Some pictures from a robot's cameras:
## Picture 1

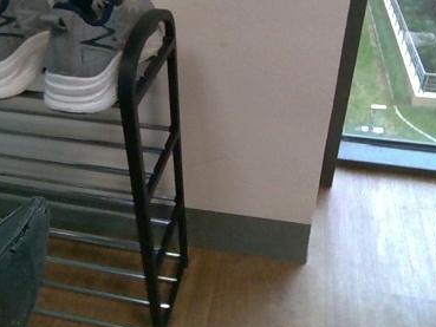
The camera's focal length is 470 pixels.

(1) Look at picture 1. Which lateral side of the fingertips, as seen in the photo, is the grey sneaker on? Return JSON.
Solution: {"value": "left"}
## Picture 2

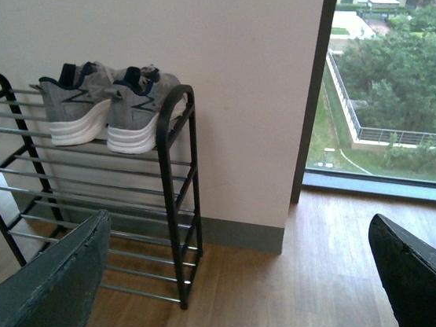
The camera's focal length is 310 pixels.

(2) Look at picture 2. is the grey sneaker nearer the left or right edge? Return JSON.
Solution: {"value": "left"}
